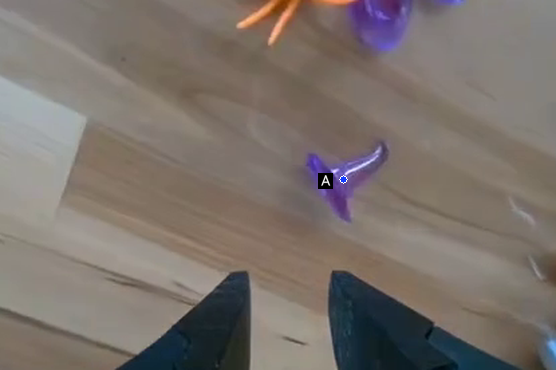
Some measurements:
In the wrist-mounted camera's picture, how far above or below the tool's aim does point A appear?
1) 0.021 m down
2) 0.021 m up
2)
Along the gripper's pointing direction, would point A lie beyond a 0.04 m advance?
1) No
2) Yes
1)
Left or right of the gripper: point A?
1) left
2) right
2)
